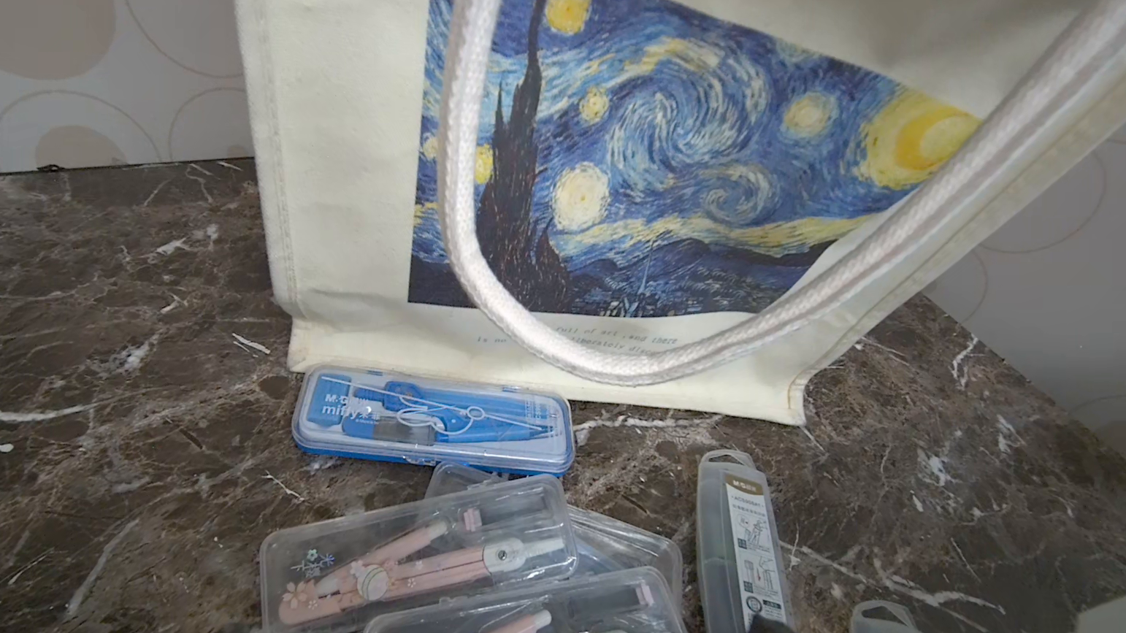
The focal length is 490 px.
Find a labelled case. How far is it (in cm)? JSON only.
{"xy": [347, 569], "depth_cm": 21.3}
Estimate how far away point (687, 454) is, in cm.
32.3
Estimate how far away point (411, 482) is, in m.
0.27
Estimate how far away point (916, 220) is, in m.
0.16
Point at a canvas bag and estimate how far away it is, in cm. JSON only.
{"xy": [756, 88], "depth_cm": 19.9}
